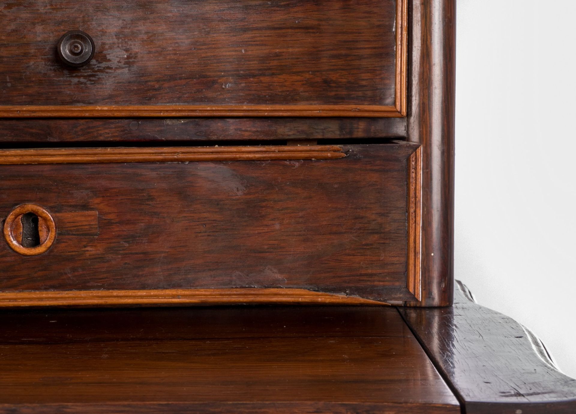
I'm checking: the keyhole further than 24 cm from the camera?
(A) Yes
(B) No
A
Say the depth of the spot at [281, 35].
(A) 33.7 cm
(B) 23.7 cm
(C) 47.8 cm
C
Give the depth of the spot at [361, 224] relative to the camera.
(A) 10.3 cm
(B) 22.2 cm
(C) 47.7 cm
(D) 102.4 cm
C
